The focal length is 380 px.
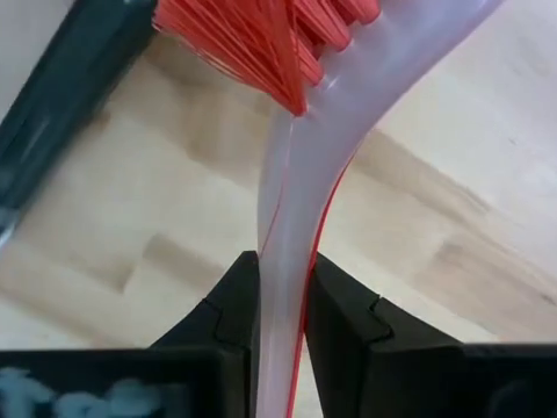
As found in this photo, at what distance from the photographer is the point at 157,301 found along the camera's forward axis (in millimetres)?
208

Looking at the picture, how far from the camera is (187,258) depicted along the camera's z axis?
0.199 metres

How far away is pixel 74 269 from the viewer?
199mm

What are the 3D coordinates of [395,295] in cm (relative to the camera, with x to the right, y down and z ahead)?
(6.3, 4.7, 21.0)

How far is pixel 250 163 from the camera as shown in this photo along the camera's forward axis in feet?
0.593

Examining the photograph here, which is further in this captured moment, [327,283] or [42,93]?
[42,93]

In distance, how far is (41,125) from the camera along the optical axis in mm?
142

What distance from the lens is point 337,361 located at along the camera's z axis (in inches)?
2.97

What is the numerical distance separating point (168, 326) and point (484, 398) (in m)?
0.202

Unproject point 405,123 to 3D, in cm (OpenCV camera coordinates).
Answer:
(5.8, -3.9, 17.7)

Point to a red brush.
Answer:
[281, 185]

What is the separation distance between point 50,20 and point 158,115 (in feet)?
0.196

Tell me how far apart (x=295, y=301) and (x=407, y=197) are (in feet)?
0.375

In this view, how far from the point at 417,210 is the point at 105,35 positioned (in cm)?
15.8

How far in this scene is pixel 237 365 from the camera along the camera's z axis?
4.8 centimetres

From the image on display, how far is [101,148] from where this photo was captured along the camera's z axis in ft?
0.577

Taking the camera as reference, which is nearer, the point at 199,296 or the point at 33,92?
the point at 33,92

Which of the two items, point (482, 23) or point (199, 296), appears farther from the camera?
point (199, 296)
